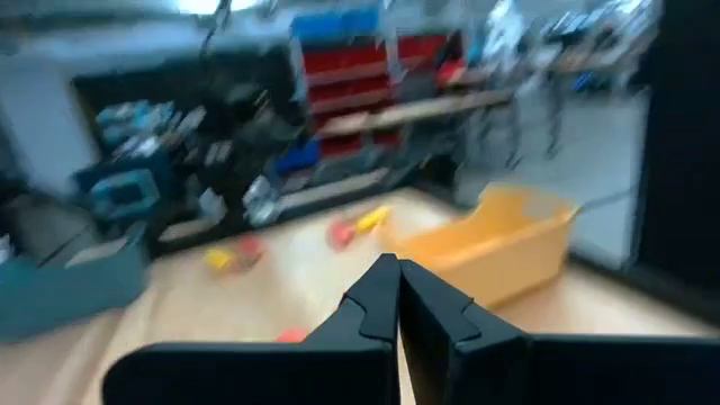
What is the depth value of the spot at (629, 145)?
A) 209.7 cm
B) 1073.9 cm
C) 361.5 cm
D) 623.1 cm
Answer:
C
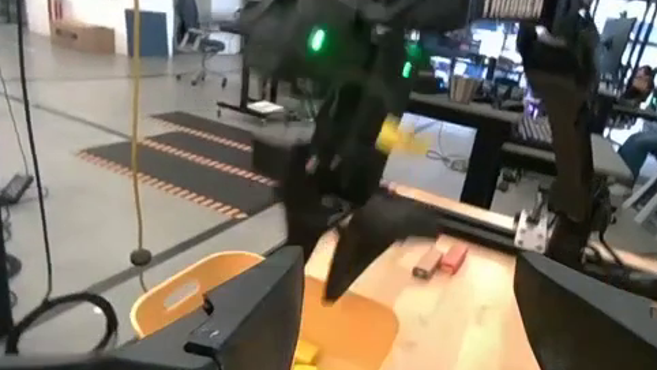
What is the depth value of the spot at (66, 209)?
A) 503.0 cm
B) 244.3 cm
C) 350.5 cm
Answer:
B
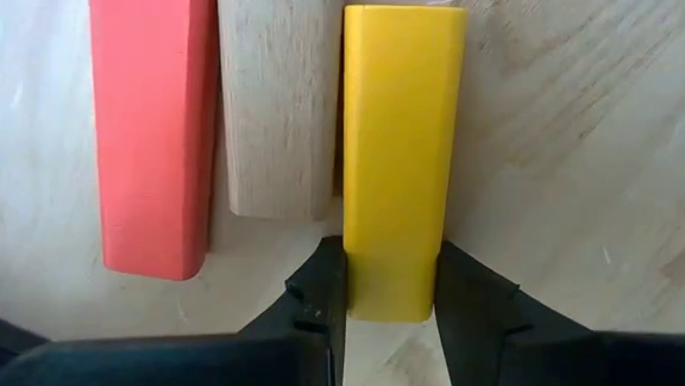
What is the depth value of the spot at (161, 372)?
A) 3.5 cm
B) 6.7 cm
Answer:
A
